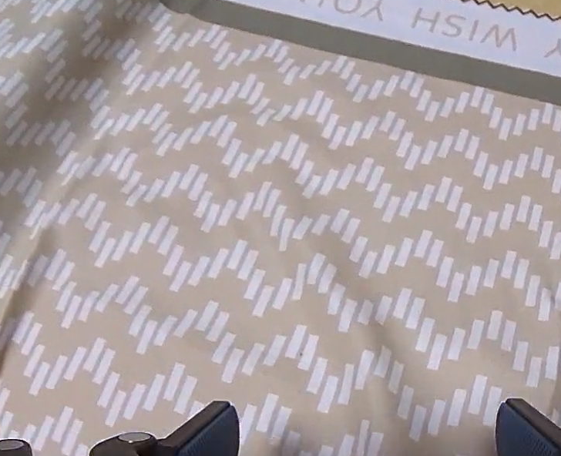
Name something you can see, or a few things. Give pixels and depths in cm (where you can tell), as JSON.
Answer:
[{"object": "white lettered band", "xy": [347, 3]}, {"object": "beige zigzag sheet", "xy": [232, 209], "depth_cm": 30.4}]

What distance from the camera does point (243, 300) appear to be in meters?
0.279

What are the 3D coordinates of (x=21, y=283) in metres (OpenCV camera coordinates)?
(-0.122, 0.024, 0.251)

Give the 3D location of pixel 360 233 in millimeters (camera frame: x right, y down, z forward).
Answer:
(41, 2, 295)

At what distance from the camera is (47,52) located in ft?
0.979

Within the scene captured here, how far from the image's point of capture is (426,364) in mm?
252

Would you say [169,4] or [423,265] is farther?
[169,4]

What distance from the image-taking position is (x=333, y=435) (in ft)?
0.784

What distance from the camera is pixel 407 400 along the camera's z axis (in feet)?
0.797

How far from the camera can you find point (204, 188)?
1.019 ft

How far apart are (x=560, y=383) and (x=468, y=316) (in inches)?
2.18

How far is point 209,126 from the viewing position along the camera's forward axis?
32.9 cm

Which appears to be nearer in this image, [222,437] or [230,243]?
[222,437]

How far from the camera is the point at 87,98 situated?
310 millimetres

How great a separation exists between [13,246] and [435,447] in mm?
214

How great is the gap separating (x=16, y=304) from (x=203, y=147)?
0.134 m

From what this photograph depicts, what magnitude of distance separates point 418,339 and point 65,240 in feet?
0.584
